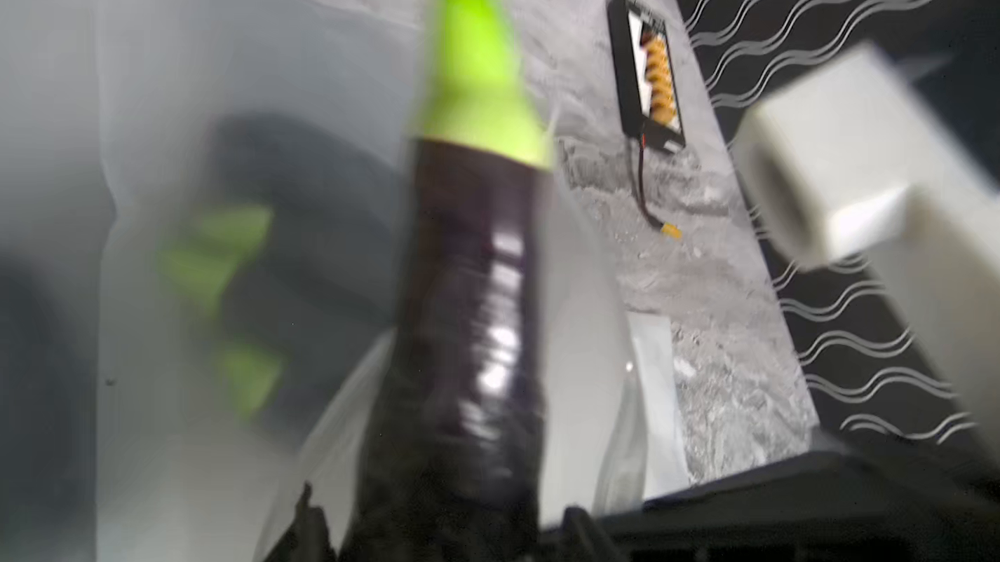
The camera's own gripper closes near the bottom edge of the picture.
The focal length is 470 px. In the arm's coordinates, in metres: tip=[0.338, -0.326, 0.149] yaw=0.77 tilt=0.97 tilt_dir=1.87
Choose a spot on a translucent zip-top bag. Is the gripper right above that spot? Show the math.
Translucent zip-top bag: pixel (3, 92)
Going straight down, the gripper lands at: (277, 497)
Error right in the picture ≈ -0.119 m
Error up in the picture ≈ 0.137 m
Picture right, in the arm's axes = (cos(yaw), sin(yaw)) = (cos(0.77), sin(0.77)) = (0.718, 0.696)
Picture up, in the arm's axes = (-sin(yaw), cos(yaw)) = (-0.696, 0.718)
Move = error right · picture right + error up · picture up = -0.119 · (0.718, 0.696) + 0.137 · (-0.696, 0.718) = (-0.181, 0.016) m
Target = tip + move = (0.338, -0.326) + (-0.181, 0.016) = (0.157, -0.310) m
Length of the move = √((-0.181)² + 0.016²) = 0.182 m
Lined up (within 0.02 m)? 0.182 ≥ 0.02, so no
